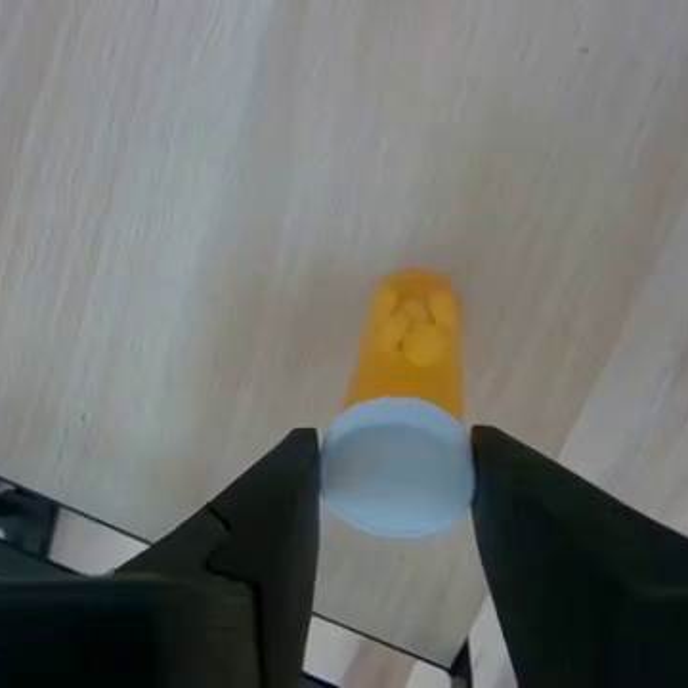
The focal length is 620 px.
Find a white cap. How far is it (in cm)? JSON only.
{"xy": [398, 451], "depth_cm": 9.7}
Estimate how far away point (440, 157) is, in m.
0.147
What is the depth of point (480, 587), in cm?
17.1
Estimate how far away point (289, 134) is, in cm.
15.2
